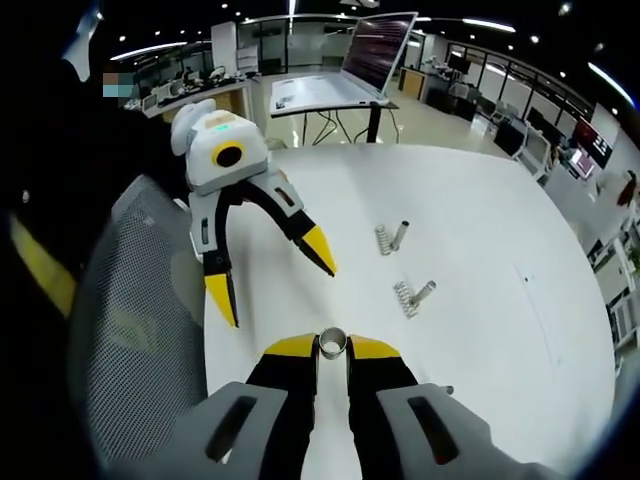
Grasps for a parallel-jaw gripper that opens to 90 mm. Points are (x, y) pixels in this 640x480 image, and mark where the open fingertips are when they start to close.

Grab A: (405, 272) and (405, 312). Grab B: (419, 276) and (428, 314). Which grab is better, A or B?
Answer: B

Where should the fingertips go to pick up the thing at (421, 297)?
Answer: [[420, 284], [425, 306]]

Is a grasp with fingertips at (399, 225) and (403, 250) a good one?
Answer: Yes

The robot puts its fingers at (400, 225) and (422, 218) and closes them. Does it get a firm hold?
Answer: No

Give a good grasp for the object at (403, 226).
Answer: [[382, 231], [415, 242]]

